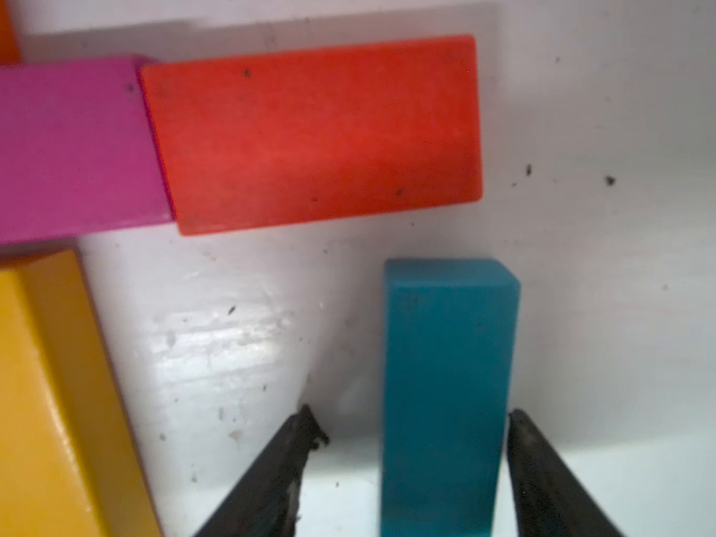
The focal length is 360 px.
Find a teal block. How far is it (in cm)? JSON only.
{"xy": [452, 301], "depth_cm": 7.2}
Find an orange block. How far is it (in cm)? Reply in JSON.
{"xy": [343, 131], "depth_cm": 6.5}
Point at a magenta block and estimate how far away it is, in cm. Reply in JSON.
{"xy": [25, 153], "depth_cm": 6.2}
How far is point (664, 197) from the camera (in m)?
0.09
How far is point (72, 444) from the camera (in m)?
0.08
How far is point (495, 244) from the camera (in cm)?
8.8
